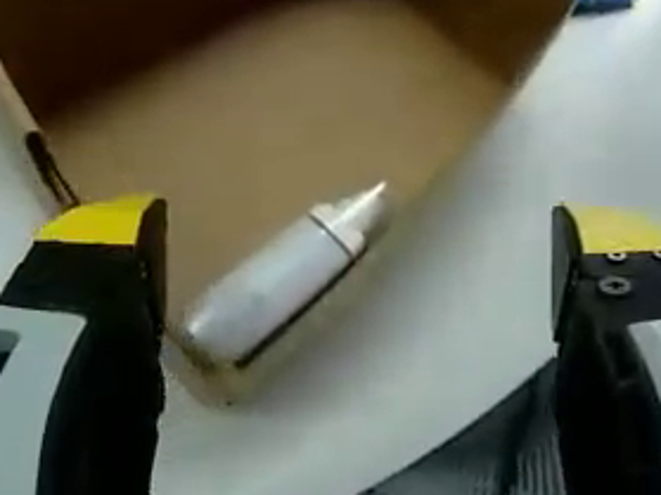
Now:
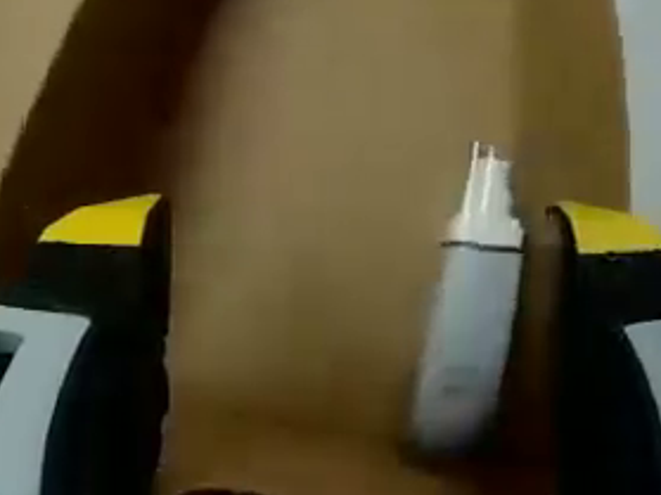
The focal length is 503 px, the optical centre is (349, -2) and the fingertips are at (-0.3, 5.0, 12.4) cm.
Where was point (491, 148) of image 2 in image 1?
[379, 191]
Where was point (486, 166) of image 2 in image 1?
[369, 195]
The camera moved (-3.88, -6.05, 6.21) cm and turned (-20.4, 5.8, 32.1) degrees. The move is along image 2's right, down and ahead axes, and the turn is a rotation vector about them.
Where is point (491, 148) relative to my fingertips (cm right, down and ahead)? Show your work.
Match in image 1: (379, 191)
Lens distortion: small
Without the rotation = (379, 191) rotated by (20.4, -5.8, -32.1) degrees = (374, -17)
Disparity in y = -17 − 148 = -165 px
Pixels from centre = -17 − (-2) = -15 px
Depth = (focal length × move down − pixels from centre × move ahead) ÷ disparity = (503 × (-6.05) − (-15) × 6.21) ÷ (-165) = (-3043.15 − (-93.15)) ÷ (-165) = -2950 ÷ (-165) = 17.9 cm
Right of the camera ≈ 5.4 cm
Down from the camera ≈ 5.7 cm
From the fingertips = (right, down, depth) − fingertips = (5.4, 5.7, 17.9) − (-0.3, 5.0, 12.4) = (5.7, 0.7, 5.5) cm
Is that point where the fingertips would close? no
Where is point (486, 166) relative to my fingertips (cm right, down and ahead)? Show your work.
Match in image 1: (369, 195)
Lens distortion: significant, but it mostly cancels in the depth
Without the rotation = (369, 195) rotated by (20.4, -5.8, -32.1) degrees = (368, -9)
Disparity in y = -9 − 166 = -175 px
Pixels from centre = -9 − (-2) = -7 px
Depth = (focal length × move down − pixels from centre × move ahead) ÷ disparity = (503 × (-6.05) − (-7) × 6.21) ÷ (-175) = (-3043.15 − (-43.47)) ÷ (-175) = -2999.68 ÷ (-175) = 17.1 cm
Right of the camera ≈ 5.0 cm
Down from the camera ≈ 6.1 cm
From the fingertips = (right, down, depth) − fingertips = (5.0, 6.1, 17.1) − (-0.3, 5.0, 12.4) = (5.3, 1.1, 4.7) cm
Is that point where the fingertips would close? no
